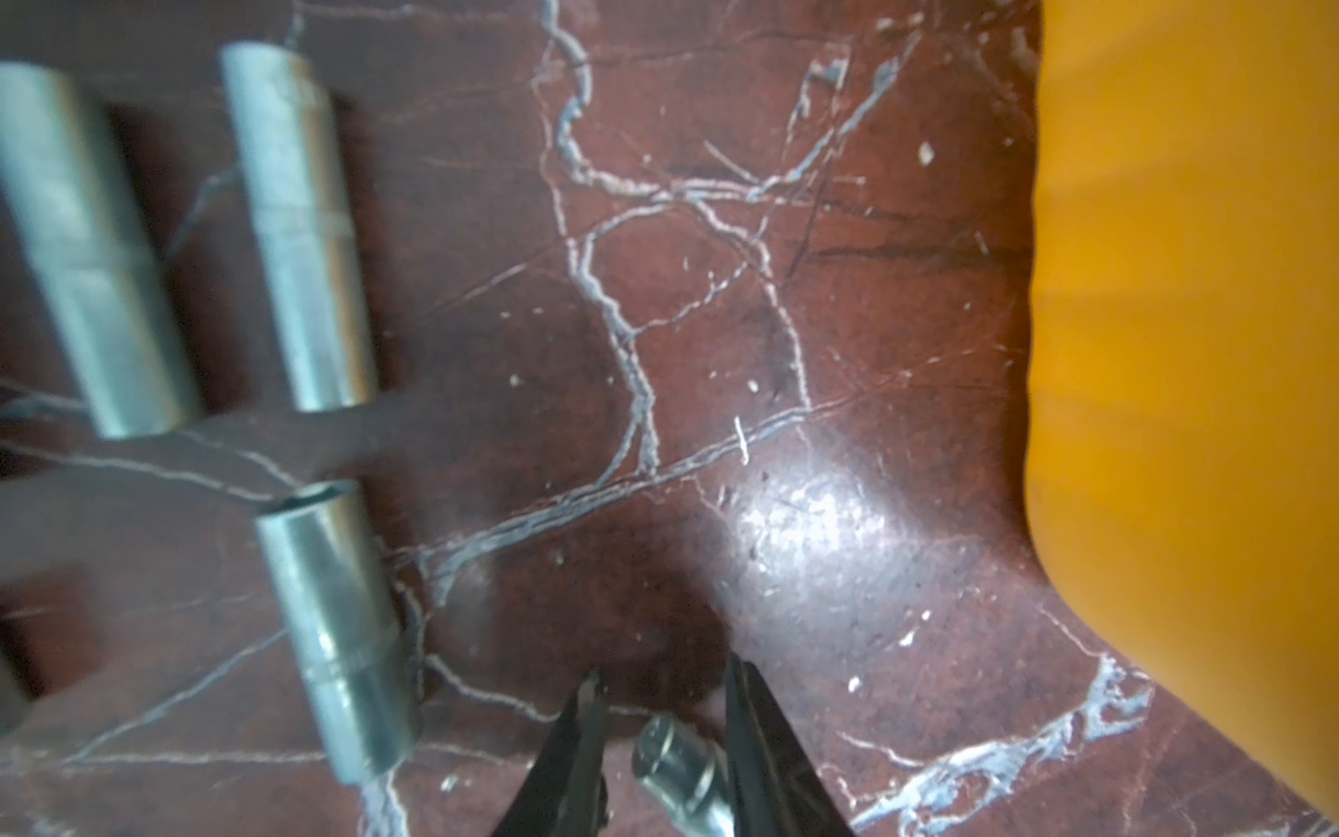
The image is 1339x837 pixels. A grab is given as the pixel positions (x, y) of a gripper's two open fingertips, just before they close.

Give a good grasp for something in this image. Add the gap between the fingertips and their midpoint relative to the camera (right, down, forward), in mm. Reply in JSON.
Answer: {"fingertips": [[211, 250], [432, 239]], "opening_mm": 33, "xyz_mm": [-54, -25, 74]}

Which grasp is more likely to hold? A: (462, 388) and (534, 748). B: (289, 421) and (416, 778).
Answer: B

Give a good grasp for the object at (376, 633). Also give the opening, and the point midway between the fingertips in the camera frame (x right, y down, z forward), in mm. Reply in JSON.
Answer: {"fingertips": [[256, 637], [462, 598]], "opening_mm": 37, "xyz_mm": [-57, 35, 86]}

